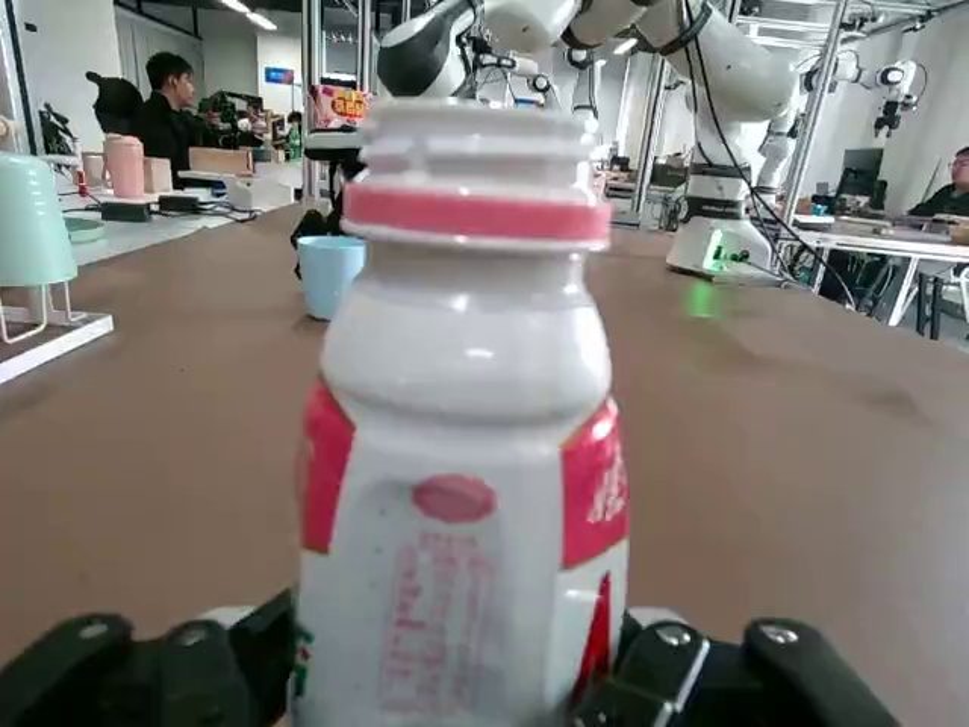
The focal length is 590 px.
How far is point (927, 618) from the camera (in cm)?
28.5
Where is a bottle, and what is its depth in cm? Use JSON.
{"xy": [462, 476], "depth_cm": 7.7}
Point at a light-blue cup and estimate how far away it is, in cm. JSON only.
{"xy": [330, 261], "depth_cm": 62.4}
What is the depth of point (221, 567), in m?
0.273
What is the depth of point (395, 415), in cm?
7.8
